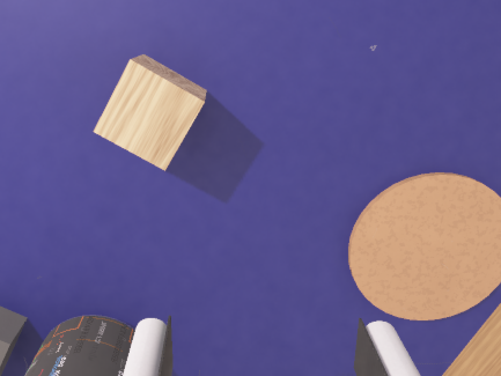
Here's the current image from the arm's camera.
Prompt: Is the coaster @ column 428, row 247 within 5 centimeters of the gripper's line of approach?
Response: Nope.

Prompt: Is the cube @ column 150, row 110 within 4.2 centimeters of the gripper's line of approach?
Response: Nope.

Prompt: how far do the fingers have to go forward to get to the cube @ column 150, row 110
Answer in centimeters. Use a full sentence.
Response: In the pointing direction, the distance still to close between the jaws and the cube @ column 150, row 110 is 7.0 centimeters.

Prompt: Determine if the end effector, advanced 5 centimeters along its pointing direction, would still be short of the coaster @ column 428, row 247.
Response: Yep.

